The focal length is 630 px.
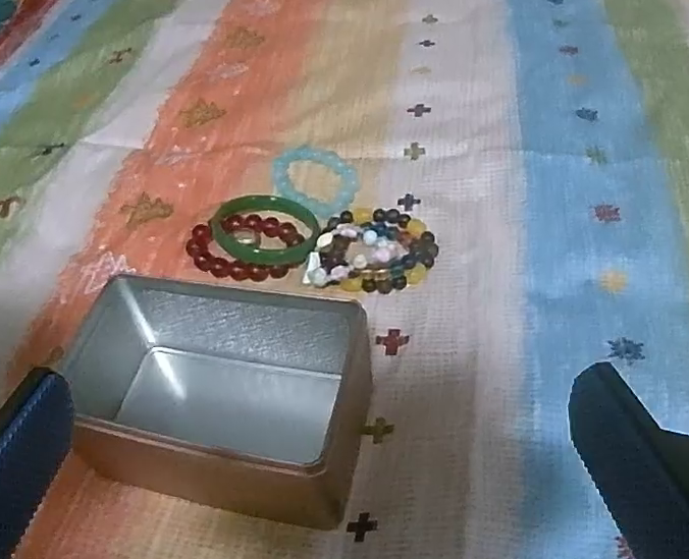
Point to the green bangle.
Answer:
(263, 225)

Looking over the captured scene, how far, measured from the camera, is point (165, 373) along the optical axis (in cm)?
35.2

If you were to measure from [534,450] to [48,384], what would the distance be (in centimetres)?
25.6

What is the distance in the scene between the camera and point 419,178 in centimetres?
44.5

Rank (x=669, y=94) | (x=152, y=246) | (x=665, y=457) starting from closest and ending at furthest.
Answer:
(x=665, y=457) < (x=152, y=246) < (x=669, y=94)

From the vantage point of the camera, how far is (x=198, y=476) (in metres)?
0.268

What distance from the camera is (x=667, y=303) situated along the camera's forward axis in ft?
1.153

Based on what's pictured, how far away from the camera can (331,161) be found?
0.468 meters

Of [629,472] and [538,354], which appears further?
[538,354]

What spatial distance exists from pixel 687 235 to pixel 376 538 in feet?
0.930

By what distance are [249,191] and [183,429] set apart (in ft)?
0.640

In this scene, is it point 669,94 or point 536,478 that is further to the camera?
point 669,94

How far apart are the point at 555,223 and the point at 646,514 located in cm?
34.0

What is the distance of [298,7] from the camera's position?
644mm

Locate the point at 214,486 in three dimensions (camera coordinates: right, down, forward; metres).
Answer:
(-0.059, 0.096, 0.273)

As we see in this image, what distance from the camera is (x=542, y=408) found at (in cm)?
31.5

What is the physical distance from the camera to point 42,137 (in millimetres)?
528

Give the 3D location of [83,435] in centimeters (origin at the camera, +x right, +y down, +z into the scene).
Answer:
(-12.2, 7.6, 27.3)
